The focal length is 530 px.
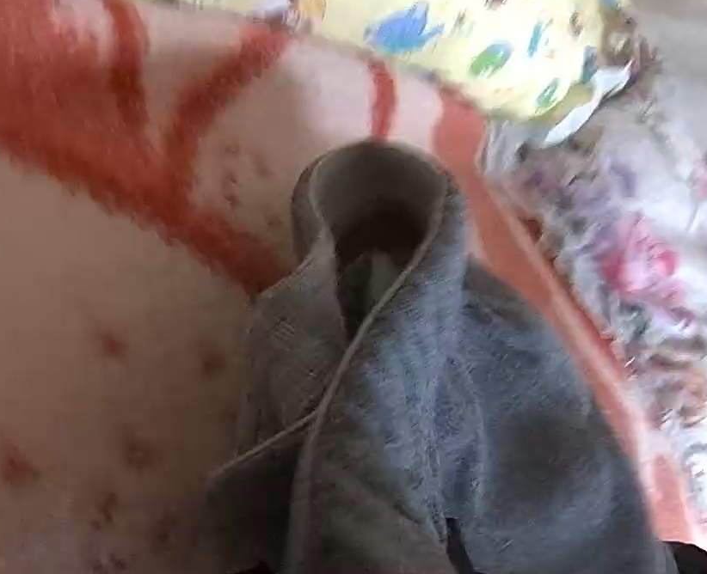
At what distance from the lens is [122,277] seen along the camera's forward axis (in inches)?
5.15

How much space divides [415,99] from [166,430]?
0.218 metres

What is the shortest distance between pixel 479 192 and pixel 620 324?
0.177 meters

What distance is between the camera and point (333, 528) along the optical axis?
0.081 meters

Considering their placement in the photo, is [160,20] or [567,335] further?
[567,335]

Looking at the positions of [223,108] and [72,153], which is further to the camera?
[223,108]

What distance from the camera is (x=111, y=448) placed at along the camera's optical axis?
10.7 centimetres

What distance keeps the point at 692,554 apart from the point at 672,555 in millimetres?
15

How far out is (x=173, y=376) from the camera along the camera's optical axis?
129 millimetres

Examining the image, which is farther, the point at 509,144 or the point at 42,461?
the point at 509,144

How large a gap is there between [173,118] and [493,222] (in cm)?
20.3

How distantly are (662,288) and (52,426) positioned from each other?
0.436 metres

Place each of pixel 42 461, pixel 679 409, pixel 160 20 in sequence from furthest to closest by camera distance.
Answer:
1. pixel 679 409
2. pixel 160 20
3. pixel 42 461

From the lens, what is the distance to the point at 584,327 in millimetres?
346

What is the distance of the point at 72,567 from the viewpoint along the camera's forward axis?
8.8 centimetres

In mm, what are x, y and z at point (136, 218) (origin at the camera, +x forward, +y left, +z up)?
(143, 62, 22)

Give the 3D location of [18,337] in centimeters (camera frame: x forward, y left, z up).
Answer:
(10.4, 7.6, -0.8)

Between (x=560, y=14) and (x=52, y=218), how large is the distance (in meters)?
0.315

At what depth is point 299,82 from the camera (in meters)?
0.212

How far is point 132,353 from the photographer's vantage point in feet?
0.404

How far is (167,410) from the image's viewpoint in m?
0.123

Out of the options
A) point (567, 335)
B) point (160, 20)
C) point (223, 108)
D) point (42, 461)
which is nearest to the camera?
point (42, 461)

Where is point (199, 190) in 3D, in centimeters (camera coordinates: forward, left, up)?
(16.7, 5.0, 3.3)
